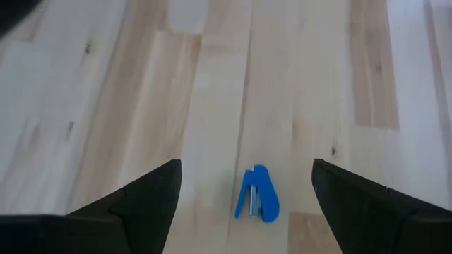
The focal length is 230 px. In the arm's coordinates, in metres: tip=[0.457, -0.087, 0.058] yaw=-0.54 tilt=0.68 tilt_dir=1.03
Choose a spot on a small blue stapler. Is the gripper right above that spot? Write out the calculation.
Small blue stapler: at (258, 203)
Spot straight below the gripper: (242, 181)
Error right in the image ≈ 0.010 m
Error up in the image ≈ -0.015 m
Image right, in the arm's axes = (cos(yaw), sin(yaw)) = (cos(-0.54), sin(-0.54)) = (0.858, -0.514)
Image up, in the arm's axes = (-sin(yaw), cos(yaw)) = (0.514, 0.858)
Move = error right × image right + error up × image up = 0.010 × (0.858, -0.514) + (-0.015) × (0.514, 0.858) = (0.001, -0.018) m
Target = tip + move = (0.457, -0.087) + (0.001, -0.018) = (0.458, -0.105) m
Distance to move = √(0.001² + (-0.018)²) = 0.018 m
Lined up (within 0.02 m)? 0.018 < 0.02, so yes
